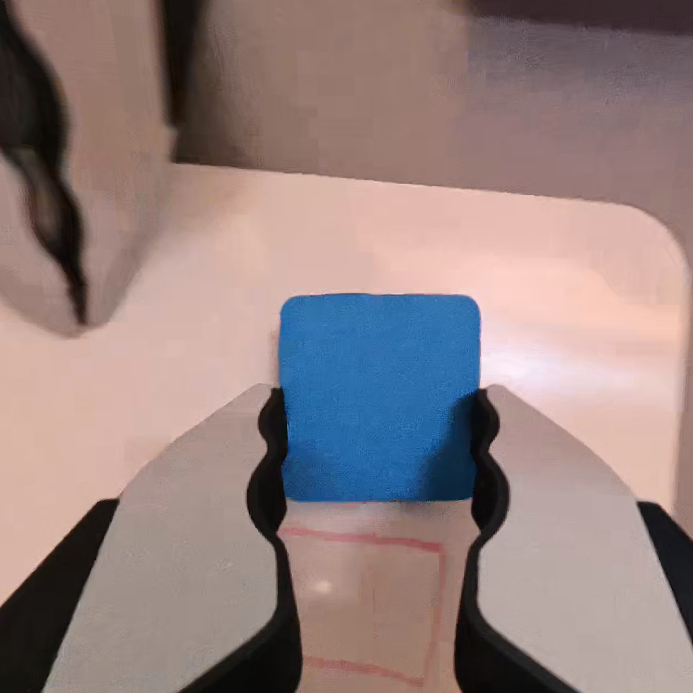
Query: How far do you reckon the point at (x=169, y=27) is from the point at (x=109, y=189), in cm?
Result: 3.5 cm
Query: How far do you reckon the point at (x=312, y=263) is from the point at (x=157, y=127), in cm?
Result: 4.9 cm
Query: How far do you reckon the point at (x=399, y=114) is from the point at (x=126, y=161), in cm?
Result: 7.6 cm
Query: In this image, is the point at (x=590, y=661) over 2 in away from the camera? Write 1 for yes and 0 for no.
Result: 1
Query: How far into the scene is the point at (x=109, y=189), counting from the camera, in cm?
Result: 13.8 cm
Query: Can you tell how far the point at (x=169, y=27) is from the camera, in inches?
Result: 5.2 in
